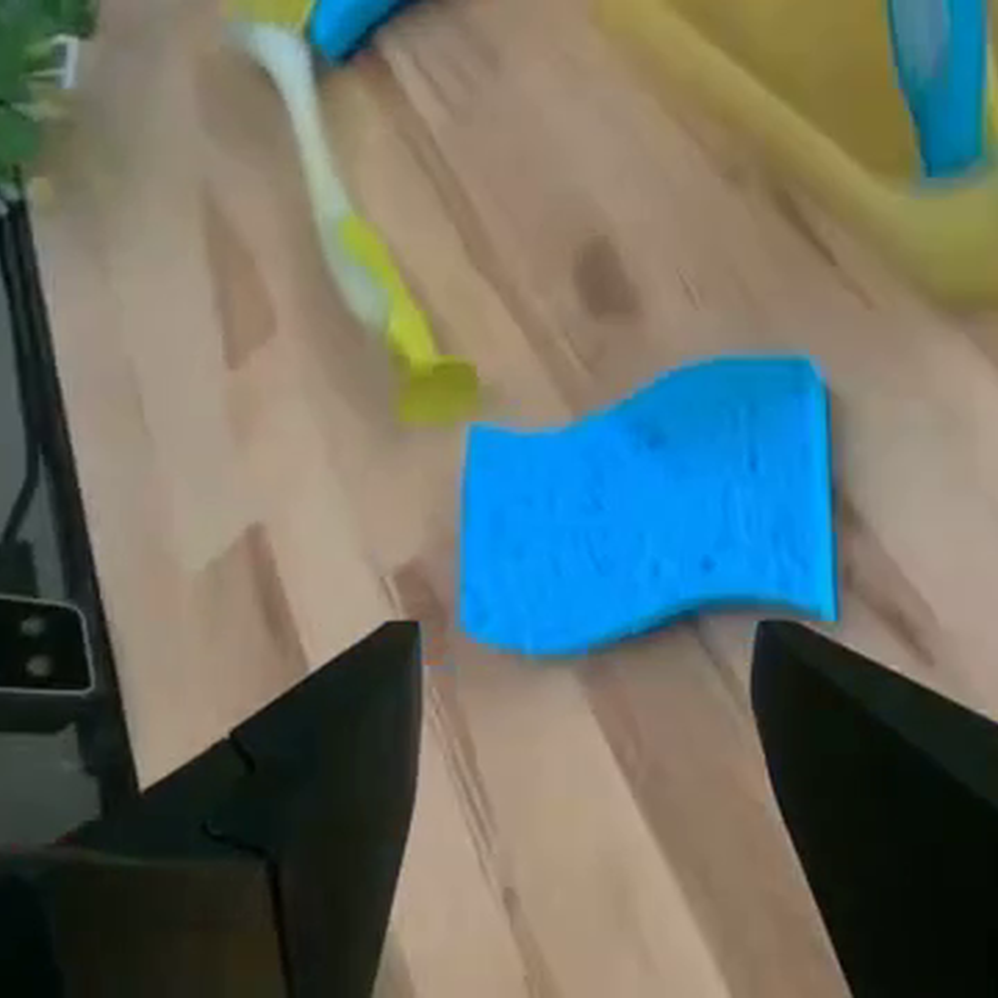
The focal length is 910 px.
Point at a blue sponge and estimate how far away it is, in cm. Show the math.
Pixel: (652, 505)
Edges: (628, 397), (660, 625)
Span in pixels = √((660 - 628)² + (625 - 397)²) = 230 px
Physical span ≈ 6.4 cm
Depth = focal length × physical span / span in pixels = 910 × 6.4 / 230 = 25.3 cm
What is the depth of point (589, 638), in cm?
24.6
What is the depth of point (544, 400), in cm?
28.5
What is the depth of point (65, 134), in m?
0.52
